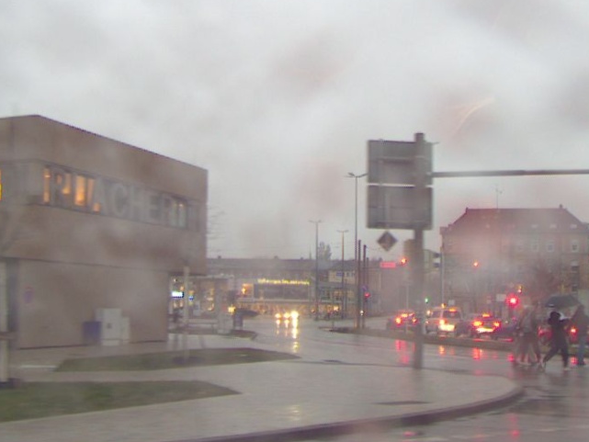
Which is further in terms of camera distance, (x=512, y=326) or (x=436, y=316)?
(x=436, y=316)

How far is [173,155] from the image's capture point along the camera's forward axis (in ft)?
127

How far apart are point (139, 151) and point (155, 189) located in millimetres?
2159

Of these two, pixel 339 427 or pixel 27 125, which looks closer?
pixel 339 427

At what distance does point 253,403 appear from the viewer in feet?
41.8

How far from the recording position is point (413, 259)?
82.0 feet

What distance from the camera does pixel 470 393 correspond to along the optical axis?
47.2ft

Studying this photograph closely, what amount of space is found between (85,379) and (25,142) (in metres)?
14.1

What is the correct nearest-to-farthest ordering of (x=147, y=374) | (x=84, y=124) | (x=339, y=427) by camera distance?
(x=339, y=427) → (x=147, y=374) → (x=84, y=124)

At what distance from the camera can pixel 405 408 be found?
12459 millimetres

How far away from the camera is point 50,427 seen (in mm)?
9755

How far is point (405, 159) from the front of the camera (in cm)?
2549

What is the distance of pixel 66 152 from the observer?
3155cm

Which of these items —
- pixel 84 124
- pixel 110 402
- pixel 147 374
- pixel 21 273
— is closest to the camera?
pixel 110 402

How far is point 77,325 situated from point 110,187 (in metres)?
5.44

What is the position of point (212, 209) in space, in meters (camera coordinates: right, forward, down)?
(-2.33, 25.29, -0.31)

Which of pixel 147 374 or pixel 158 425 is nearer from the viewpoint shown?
pixel 158 425

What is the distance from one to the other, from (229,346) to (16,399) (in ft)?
50.1

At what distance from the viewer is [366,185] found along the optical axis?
25222mm

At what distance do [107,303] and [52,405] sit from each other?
66.9ft

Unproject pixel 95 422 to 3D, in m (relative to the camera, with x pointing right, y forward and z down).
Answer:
(-2.32, 10.27, 2.24)

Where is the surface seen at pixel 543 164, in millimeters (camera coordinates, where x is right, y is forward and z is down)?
(7045, 26529, -1544)

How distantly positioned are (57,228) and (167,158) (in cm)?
858
